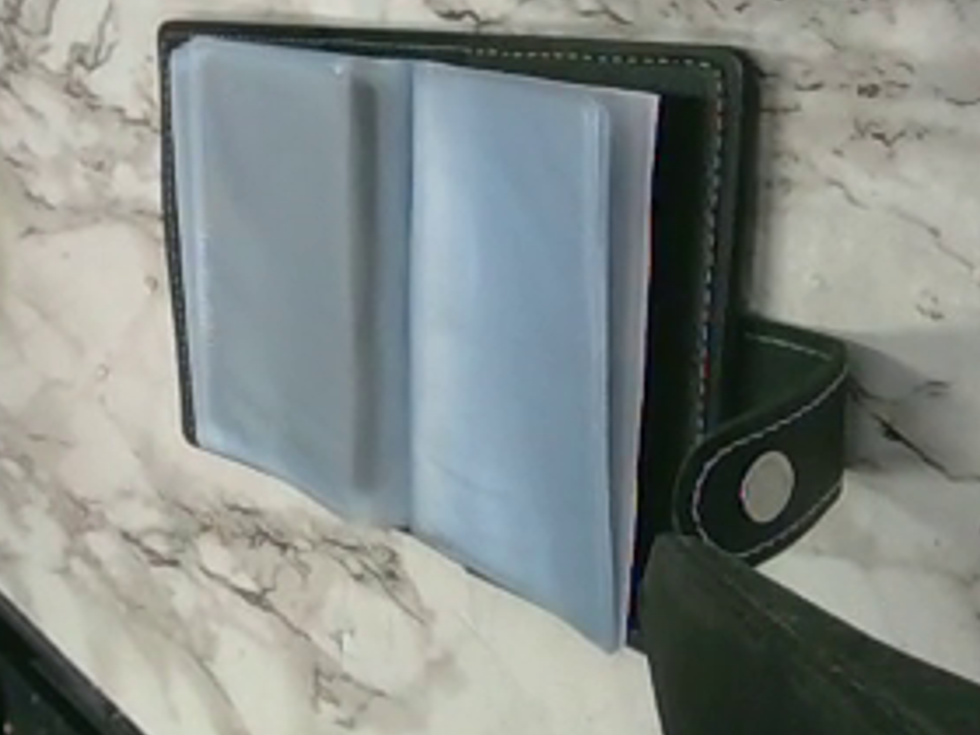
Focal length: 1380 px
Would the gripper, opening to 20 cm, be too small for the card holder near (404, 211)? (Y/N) N
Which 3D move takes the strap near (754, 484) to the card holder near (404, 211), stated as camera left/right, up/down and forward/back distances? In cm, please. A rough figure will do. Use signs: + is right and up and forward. (-4, 5, 7)
